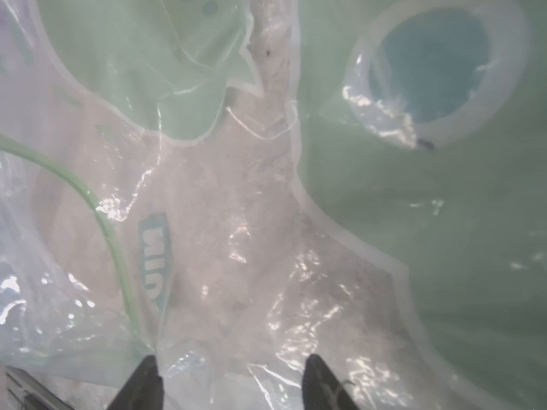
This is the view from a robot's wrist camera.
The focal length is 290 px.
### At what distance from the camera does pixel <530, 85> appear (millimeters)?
Roughly 84 millimeters

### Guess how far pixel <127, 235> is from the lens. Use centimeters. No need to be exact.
Roughly 20 centimeters

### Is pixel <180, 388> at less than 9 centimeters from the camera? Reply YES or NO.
NO

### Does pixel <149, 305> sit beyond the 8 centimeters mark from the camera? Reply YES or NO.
YES

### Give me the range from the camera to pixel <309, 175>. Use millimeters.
Roughly 118 millimeters

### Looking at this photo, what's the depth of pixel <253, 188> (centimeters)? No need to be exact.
Roughly 13 centimeters

